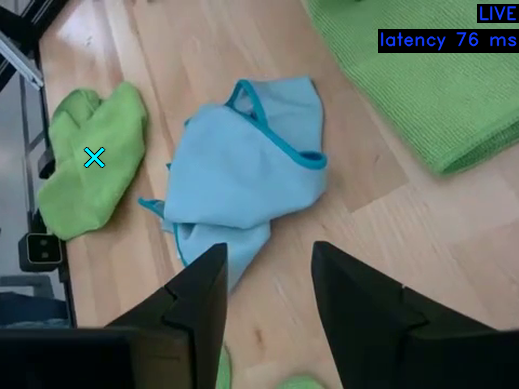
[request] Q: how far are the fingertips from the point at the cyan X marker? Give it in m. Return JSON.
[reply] {"result_m": 0.360}
